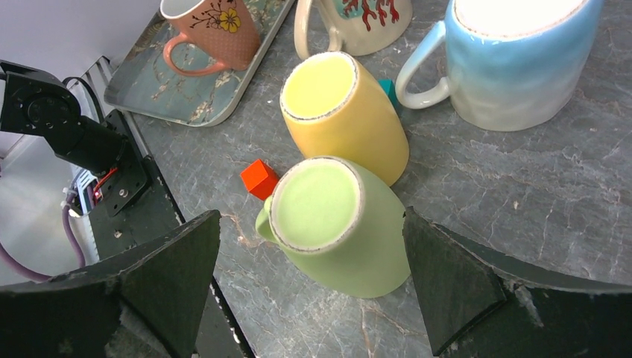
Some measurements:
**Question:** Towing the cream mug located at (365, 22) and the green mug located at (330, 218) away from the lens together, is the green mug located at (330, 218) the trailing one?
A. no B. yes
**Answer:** B

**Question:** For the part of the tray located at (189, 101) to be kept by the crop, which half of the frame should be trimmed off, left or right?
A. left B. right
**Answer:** B

